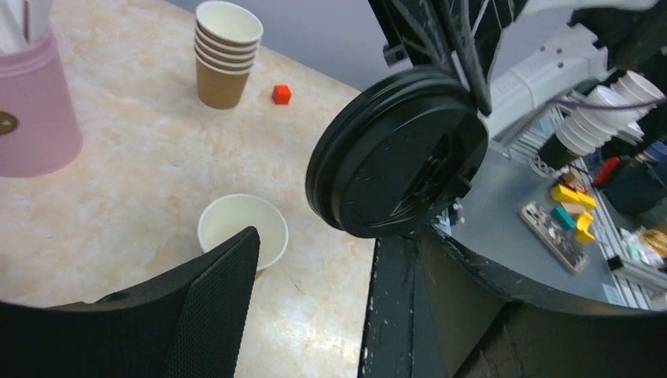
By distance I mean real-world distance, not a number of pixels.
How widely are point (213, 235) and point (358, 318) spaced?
0.20 metres

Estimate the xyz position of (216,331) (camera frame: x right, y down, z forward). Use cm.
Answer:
(-3.5, 4.1, 9.7)

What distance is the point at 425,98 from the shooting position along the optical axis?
0.13 m

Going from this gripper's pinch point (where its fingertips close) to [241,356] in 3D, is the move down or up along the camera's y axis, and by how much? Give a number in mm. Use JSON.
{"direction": "down", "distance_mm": 155}

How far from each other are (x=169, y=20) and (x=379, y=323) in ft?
2.15

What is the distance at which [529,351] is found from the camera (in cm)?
6.3

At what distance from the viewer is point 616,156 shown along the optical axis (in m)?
0.85

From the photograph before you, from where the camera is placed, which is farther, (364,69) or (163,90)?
(364,69)

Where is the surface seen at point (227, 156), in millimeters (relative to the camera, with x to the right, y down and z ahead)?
(-165, -48, 502)

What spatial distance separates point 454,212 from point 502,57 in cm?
35.2

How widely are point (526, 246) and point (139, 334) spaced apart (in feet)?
2.28

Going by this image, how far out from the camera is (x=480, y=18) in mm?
188

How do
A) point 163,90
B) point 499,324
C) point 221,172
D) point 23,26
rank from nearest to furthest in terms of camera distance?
point 499,324 < point 23,26 < point 221,172 < point 163,90

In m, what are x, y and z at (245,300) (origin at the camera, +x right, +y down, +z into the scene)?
(-0.035, 0.041, 0.125)

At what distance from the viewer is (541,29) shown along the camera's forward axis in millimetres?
651

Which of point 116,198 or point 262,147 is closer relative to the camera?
point 116,198

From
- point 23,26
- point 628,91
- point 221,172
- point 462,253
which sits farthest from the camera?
point 628,91

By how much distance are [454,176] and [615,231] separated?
870 millimetres

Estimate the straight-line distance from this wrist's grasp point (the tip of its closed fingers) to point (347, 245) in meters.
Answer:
0.34

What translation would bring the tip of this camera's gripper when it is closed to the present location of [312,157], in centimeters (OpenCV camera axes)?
(-1.1, -3.2, -1.0)

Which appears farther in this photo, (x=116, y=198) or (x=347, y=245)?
(x=347, y=245)

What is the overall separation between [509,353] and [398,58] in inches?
7.60

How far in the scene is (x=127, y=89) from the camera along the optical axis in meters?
0.51

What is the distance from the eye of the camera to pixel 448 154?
15.2 cm

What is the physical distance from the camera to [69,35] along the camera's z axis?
0.53m

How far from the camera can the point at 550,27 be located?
2.119ft

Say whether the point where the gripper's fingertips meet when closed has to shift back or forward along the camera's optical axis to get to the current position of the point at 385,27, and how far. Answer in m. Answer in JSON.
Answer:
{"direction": "forward", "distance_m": 0.070}
